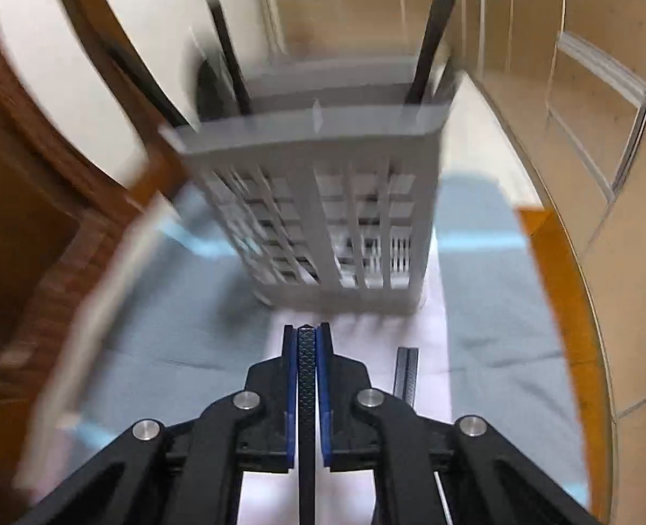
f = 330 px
### Distance from camera to the spot at [418, 207]: does it exceed 20 inches? True or false?
False

### The spot at [542, 54] is how far from the camera?
About 27.3 inches

### Distance from the spot at [357, 36] to the spot at [355, 518]?
About 85.9 inches

### Compute the depth of the spot at [355, 518] in camera coordinates.
About 6.2 inches

### Assess if the spot at [377, 253] is at a larger distance from the camera than the spot at [148, 41]. True or false?
False

### How far off is the spot at [317, 156] from whoever took this picture?
About 6.1 inches

### Tell me the distance between the camera and the spot at [357, 36].
About 66.5 inches

### Measure how far the spot at [317, 156] and the spot at [418, 207] are from each other.
About 2.4 inches

